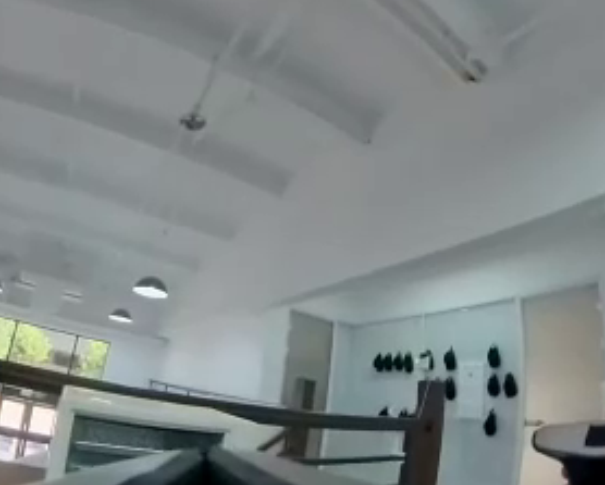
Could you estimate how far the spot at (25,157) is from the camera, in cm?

About 328.8 centimetres from the camera.

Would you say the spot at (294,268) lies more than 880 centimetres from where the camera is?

No

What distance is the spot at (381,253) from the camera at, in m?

The spot at (381,253) sits about 2.791 metres away.

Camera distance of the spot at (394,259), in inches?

The depth is 105.0 inches.

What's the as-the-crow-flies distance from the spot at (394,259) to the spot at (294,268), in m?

Somewhere around 1.276 metres.

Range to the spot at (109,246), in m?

4.697 metres, roughly.

